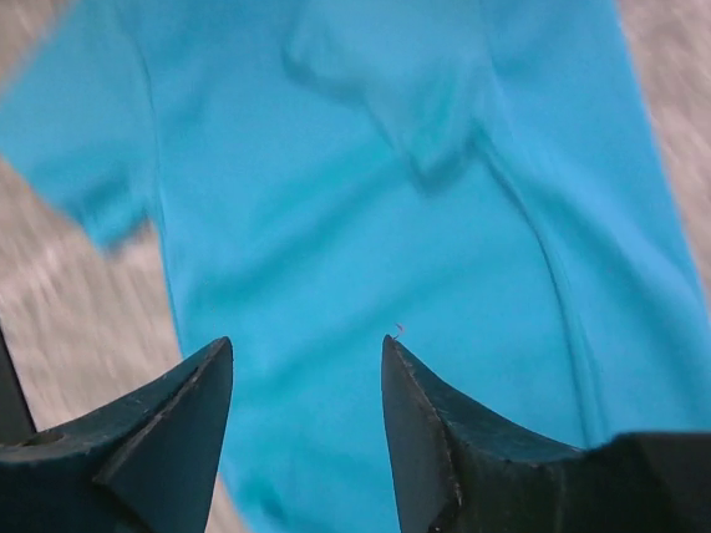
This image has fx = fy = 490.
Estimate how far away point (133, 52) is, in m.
0.336
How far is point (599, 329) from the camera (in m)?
0.307
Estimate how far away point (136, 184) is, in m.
0.334
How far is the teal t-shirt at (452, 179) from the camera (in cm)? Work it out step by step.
Physical size ≈ 33.9 cm
Edges: (177, 331), (635, 80)
Size in the image = sqrt((635 - 177)^2 + (331 - 80)^2) = 522 px
Distance from the camera = focal length * physical size / size in the image = 490 * 33.9 / 522 = 31.8 cm
